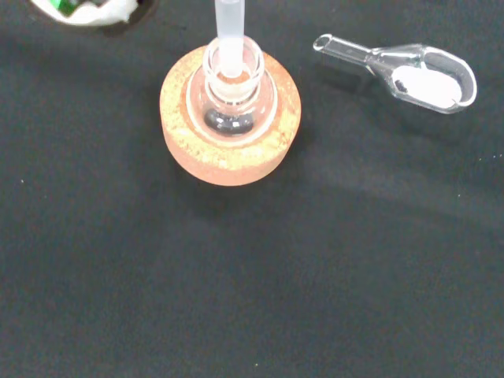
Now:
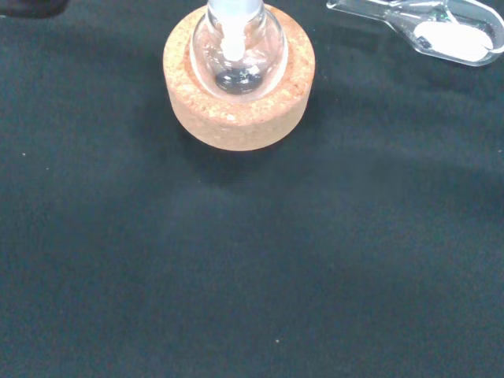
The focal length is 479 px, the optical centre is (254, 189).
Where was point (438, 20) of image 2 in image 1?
[414, 66]
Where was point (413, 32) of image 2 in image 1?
[390, 76]
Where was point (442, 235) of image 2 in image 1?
[403, 270]
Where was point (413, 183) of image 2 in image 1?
[382, 221]
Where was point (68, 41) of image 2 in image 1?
[64, 66]
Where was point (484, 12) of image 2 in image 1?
[456, 65]
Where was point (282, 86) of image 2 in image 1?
[270, 133]
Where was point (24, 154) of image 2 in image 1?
[22, 181]
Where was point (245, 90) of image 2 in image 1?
[236, 134]
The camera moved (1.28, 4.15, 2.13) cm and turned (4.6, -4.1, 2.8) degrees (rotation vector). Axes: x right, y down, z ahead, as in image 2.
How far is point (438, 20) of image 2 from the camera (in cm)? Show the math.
Same point in image 1: (414, 66)
Lens distortion: small
Corrected for the turn = (414, 66) rotated by (-4.6, 4.1, -2.8) degrees = (444, 95)
Shift in y = 95 - 20 = 75 px
Pixels from centre = 95 - 189 = -94 px
Depth = (focal length * move down - pixels from centre * move ahead) / shift = (479 * 4.15 - (-94) * 2.13) / 75 = (1987.85 - (-200.22)) / 75 = 2188.07 / 75 = 29.2 cm
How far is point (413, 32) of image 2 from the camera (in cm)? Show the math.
Same point in image 1: (390, 76)
Lens distortion: small
Corrected for the turn = (390, 76) rotated by (-4.6, 4.1, -2.8) degrees = (420, 106)
Shift in y = 106 - 32 = 74 px
Pixels from centre = 106 - 189 = -83 px
Depth = (focal length * move down - pixels from centre * move ahead) / shift = (479 * 4.15 - (-83) * 2.13) / 74 = (1987.85 - (-176.79)) / 74 = 2164.64 / 74 = 29.3 cm
